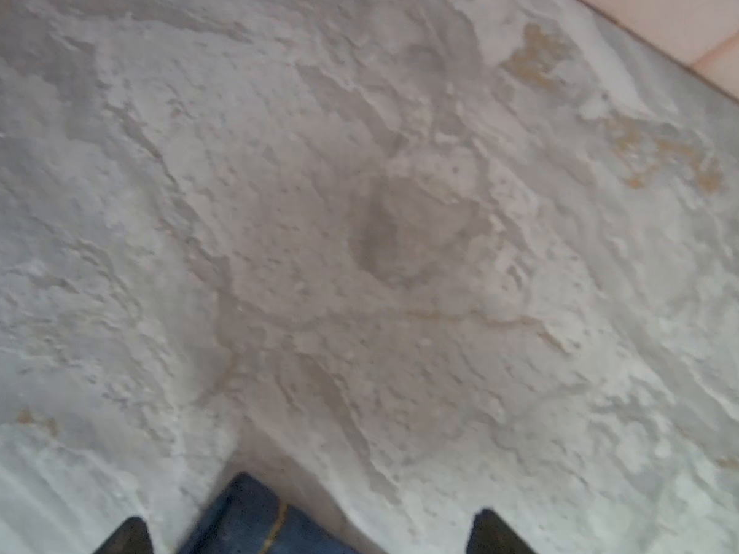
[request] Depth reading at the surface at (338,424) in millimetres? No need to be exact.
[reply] 113 millimeters
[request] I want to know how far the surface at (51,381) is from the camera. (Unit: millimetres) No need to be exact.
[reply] 100 millimeters
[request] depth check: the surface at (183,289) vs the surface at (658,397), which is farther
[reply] the surface at (658,397)
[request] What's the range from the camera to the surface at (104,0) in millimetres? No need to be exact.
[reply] 115 millimeters
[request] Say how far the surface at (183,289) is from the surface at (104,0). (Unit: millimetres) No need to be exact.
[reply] 83 millimeters
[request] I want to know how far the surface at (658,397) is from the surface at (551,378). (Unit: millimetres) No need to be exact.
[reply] 31 millimeters
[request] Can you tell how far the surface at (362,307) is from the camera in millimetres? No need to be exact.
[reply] 118 millimeters
